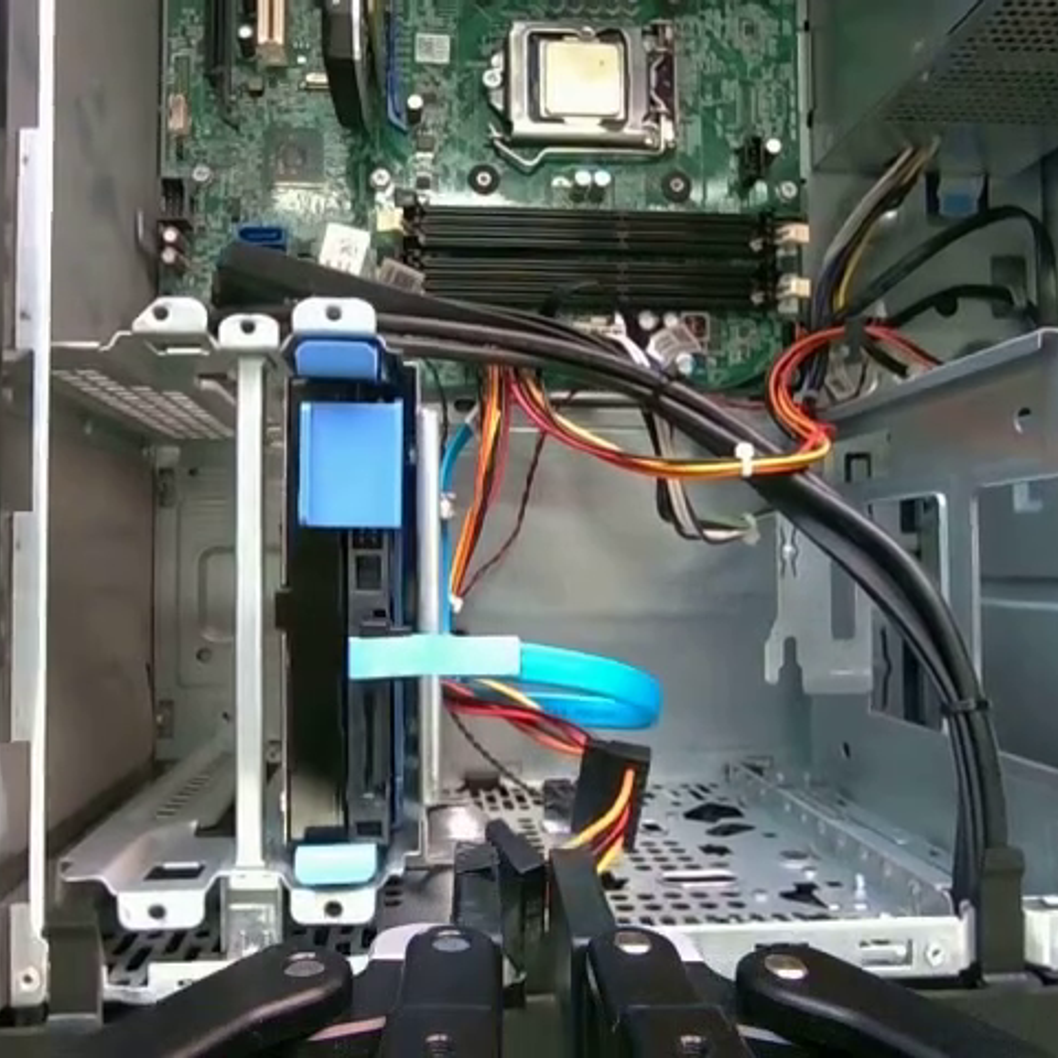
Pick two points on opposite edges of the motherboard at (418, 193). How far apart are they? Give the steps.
Real span ≈ 24.2 cm
Edge pixels: (162, 193), (799, 193)
Span in the image = 799 - 162 = 637 px
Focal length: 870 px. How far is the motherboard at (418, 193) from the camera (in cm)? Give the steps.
Depth = focal length × real span / span in the image = 870 × 24.2 / 637 = 33.1 cm
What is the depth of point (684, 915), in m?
0.208
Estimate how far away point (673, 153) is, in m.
0.336
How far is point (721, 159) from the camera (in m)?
0.338
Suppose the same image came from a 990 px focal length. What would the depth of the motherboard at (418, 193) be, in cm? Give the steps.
Depth = focal length × real span / span in the image = 990 × 24.2 / 637 = 37.6 cm
